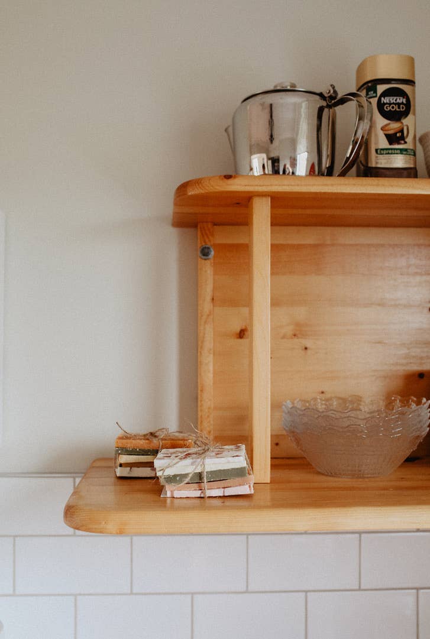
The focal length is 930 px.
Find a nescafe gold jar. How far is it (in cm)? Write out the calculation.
Pixel: (389, 116)
Edges: (388, 55), (390, 176)
Apparent span = sqrt((390 - 388)^2 + (176 - 55)^2) = 121 px
True span: about 16.6 cm
Depth = focal length * true span / apparent span = 930 * 16.6 / 121 = 127.6 cm
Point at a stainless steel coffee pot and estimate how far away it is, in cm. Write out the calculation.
Pixel: (294, 131)
Edges: (229, 139), (369, 122)
Apparent span = sqrt((369 - 229)^2 + (139 - 122)^2) = 141 px
True span: about 18.5 cm
Depth = focal length * true span / apparent span = 930 * 18.5 / 141 = 122.0 cm
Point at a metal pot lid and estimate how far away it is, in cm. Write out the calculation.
Pixel: (292, 88)
Edges: (243, 99), (336, 92)
Apparent span = sqrt((336 - 243)^2 + (99 - 92)^2) = 93 px
True span: about 12.4 cm
Depth = focal length * true span / apparent span = 930 * 12.4 / 93 = 124.0 cm
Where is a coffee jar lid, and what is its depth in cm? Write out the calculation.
Pixel: (385, 68)
Edges: (356, 71), (414, 64)
Apparent span = sqrt((414 - 356)^2 + (71 - 64)^2) = 58 px
True span: about 8.1 cm
Depth = focal length * true span / apparent span = 930 * 8.1 / 58 = 129.9 cm
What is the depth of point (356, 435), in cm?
120.8
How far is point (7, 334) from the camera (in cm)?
139.4
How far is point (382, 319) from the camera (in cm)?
141.4
